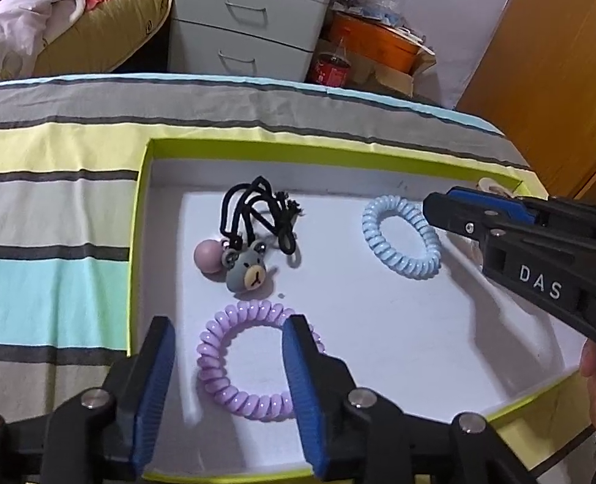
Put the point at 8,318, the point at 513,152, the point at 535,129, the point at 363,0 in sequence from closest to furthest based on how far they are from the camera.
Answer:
1. the point at 8,318
2. the point at 513,152
3. the point at 535,129
4. the point at 363,0

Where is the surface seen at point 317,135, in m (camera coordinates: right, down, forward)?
(0.016, -0.076, 0.265)

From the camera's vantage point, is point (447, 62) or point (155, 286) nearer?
point (155, 286)

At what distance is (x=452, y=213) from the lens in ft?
0.607

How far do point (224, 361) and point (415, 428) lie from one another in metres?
0.091

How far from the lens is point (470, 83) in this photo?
1.254 metres

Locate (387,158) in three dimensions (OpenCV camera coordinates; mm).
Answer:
(54, -49, 218)

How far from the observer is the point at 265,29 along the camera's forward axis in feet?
2.734

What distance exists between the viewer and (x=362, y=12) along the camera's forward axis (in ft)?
3.454

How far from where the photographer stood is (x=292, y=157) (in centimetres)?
20.0

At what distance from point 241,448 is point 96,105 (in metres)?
0.227

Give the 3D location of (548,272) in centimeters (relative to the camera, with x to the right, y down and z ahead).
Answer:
(8.7, 1.1, 10.8)

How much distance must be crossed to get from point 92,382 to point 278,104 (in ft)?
0.745

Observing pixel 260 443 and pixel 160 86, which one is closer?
pixel 260 443

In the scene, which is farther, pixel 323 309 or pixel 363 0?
pixel 363 0

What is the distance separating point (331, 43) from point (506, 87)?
57.2 centimetres

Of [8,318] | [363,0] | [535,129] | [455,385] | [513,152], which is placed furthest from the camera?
[363,0]

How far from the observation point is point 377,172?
224 millimetres

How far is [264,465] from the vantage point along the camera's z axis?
12.8 centimetres

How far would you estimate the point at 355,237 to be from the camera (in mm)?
212

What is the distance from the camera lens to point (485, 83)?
113.4cm

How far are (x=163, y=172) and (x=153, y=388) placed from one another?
12.6cm

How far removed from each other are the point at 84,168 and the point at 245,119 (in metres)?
0.115
